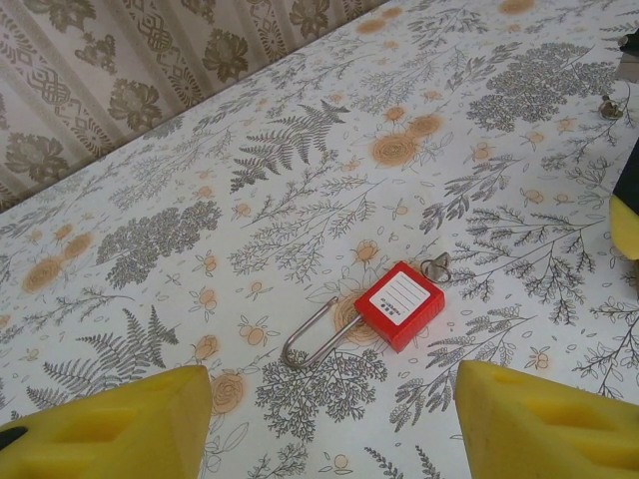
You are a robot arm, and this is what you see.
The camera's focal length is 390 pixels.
1. Camera-to-surface at (453, 383) range? Give it in cm. A rough figure will do. Use a full sentence.
In this image, the depth of the surface at (453, 383) is roughly 23 centimetres.
2. Are the camera and the surface at (62, 427) separated by more than 3.9 centimetres?
yes
3. Estimate depth: the surface at (151, 187). Give it in cm. A rough figure will do. Use a full sentence.
The camera sees the surface at (151, 187) at a depth of 43 centimetres.
4. How far off is the surface at (611, 99) from the surface at (453, 383)? Give it in cm. A rough figure will do. Use a full sentence.
Between the surface at (453, 383) and the surface at (611, 99), the distance is 29 centimetres.
5. What's the distance to the surface at (526, 208) from the camera position? Give it in cm. A rough figure will do. Use a full sentence.
The distance between the lens and the surface at (526, 208) is 29 centimetres.
